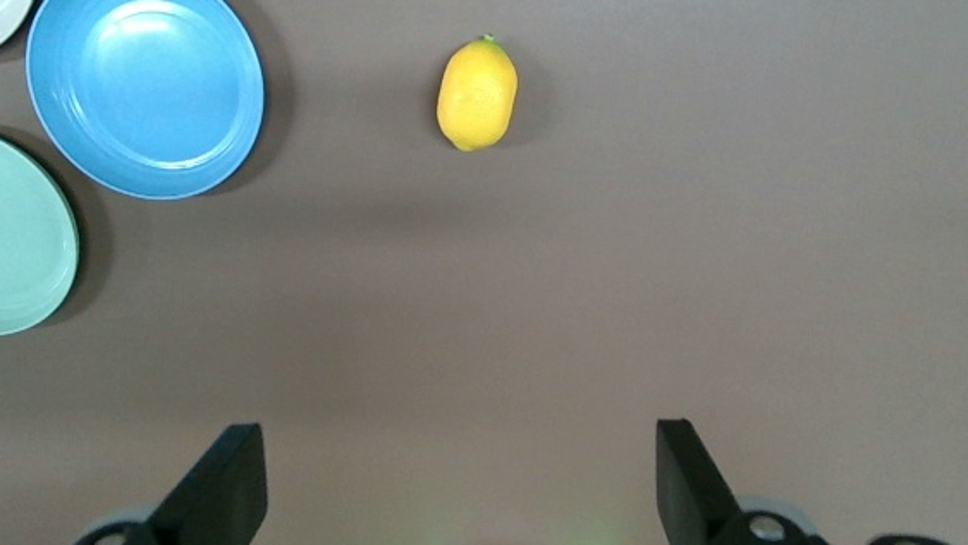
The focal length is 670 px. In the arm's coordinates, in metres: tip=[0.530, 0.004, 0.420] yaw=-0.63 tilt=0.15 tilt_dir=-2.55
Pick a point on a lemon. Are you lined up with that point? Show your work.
Lemon: at (477, 95)
Going straight down, the gripper lands at: (514, 129)
Error right in the image: about -0.026 m
Error up in the image: about 0.038 m
Image right, in the arm's axes = (cos(yaw), sin(yaw)) = (cos(-0.63), sin(-0.63)) = (0.808, -0.589)
Image up, in the arm's axes = (-sin(yaw), cos(yaw)) = (0.589, 0.808)
Move = error right * image right + error up * image up = -0.026 * (0.808, -0.589) + 0.038 * (0.589, 0.808) = (0.001, 0.046) m
Target = tip + move = (0.530, 0.004) + (0.001, 0.046) = (0.531, 0.050) m
Distance to move = sqrt(0.001^2 + 0.046^2) = 0.046 m
Lined up (within 0.02 m)? 0.046 >= 0.02, so no
